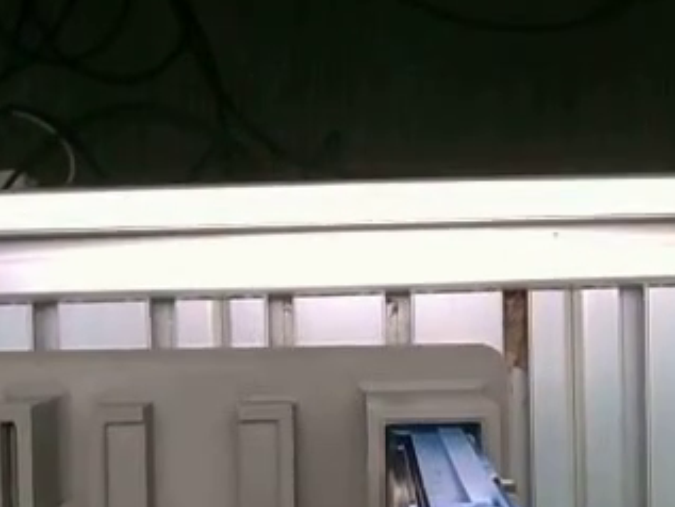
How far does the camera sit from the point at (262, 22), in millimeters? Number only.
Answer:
1137
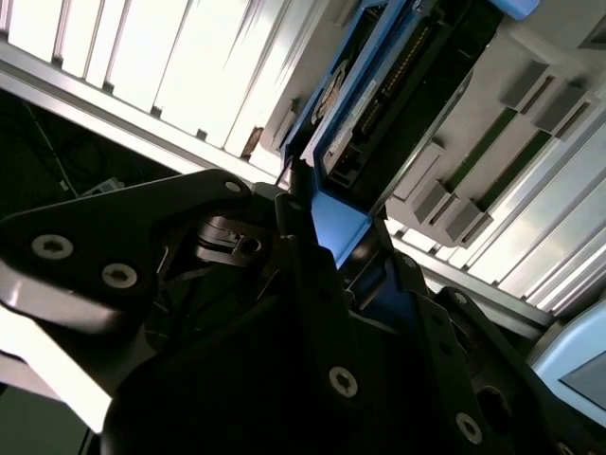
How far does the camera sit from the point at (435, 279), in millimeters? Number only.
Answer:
380
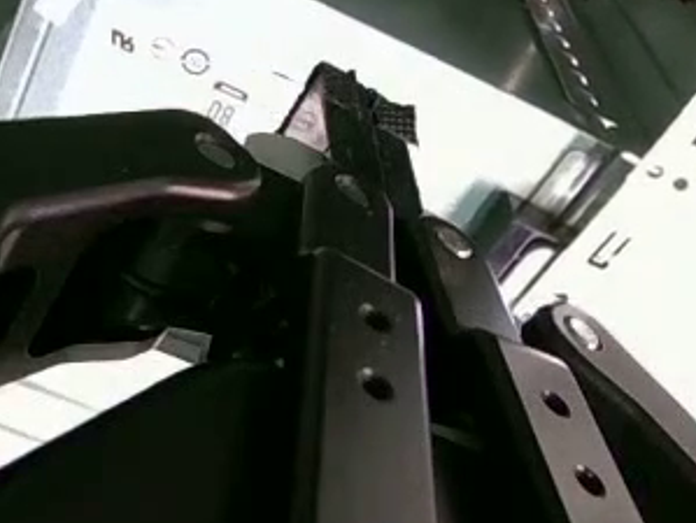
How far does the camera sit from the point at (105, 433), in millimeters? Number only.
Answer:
76
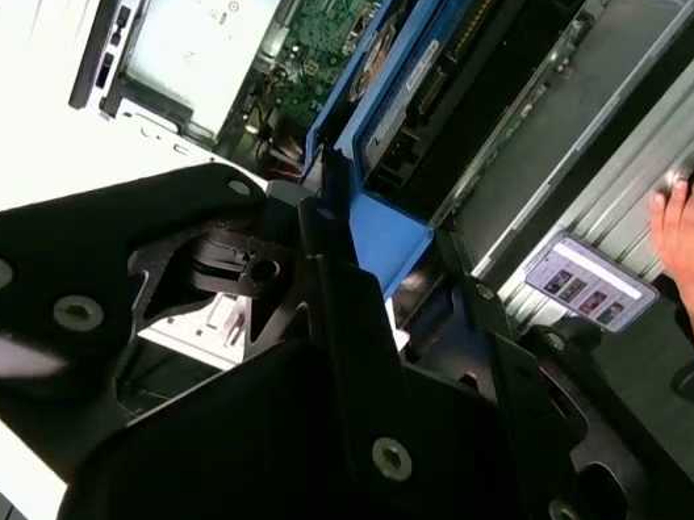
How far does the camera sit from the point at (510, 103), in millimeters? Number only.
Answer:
131
